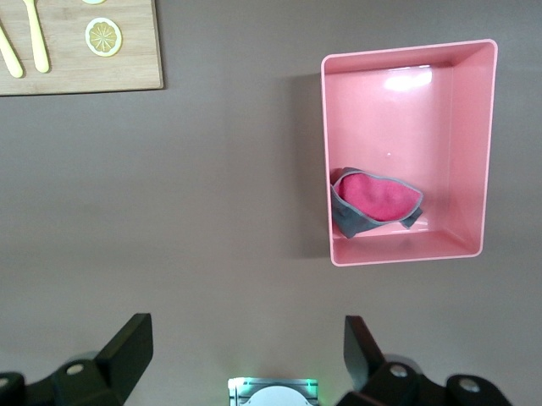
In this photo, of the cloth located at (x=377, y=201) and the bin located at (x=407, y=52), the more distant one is the cloth.
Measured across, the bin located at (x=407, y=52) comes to 25.1 centimeters.
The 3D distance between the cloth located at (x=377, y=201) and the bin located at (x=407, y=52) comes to 24.4 centimeters.
